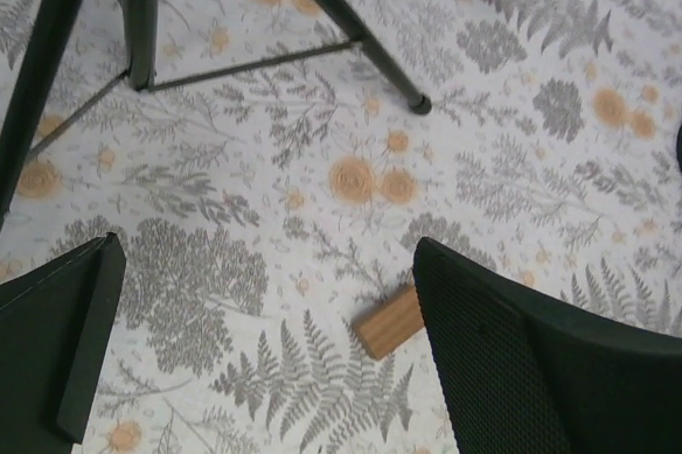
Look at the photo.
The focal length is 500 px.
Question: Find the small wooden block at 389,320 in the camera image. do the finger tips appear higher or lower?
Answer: Higher.

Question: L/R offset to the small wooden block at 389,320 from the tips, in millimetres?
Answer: Right: 91 millimetres.

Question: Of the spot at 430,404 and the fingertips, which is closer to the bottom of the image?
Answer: The spot at 430,404.

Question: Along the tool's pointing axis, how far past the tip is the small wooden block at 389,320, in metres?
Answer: Approx. 0.080 metres.

